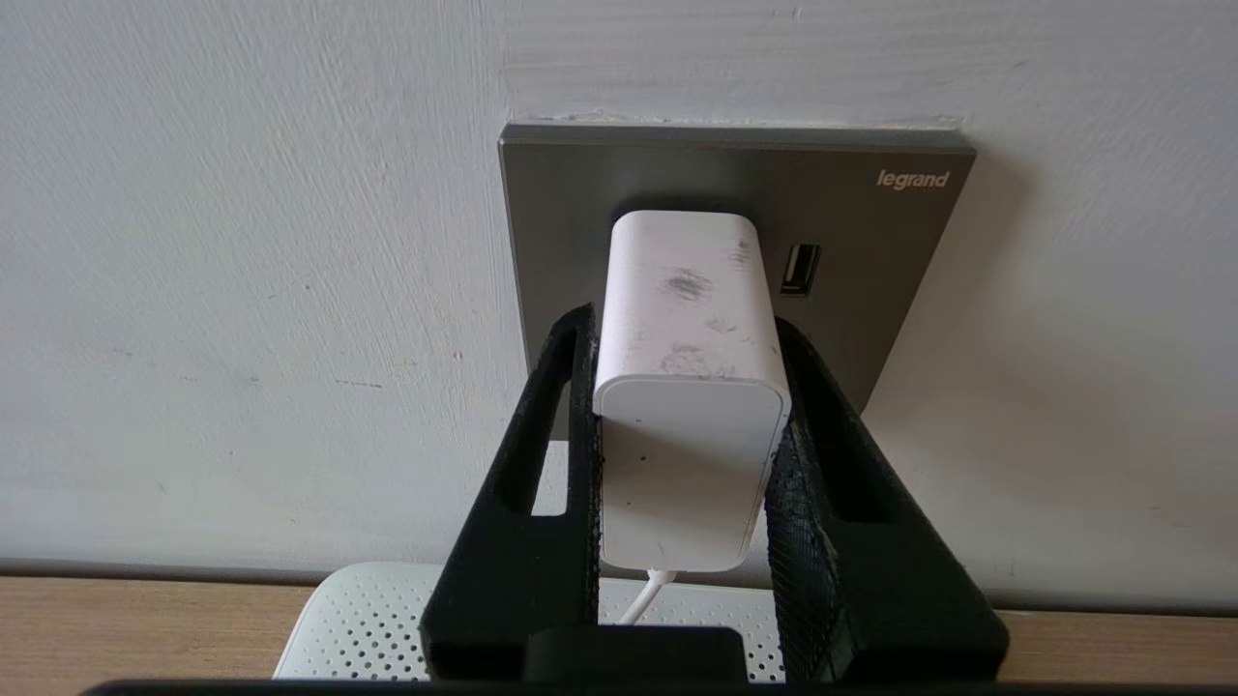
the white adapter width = 0.029 metres.
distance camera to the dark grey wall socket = 0.125 metres.
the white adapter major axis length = 0.070 metres.
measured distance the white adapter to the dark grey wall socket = 0.048 metres.
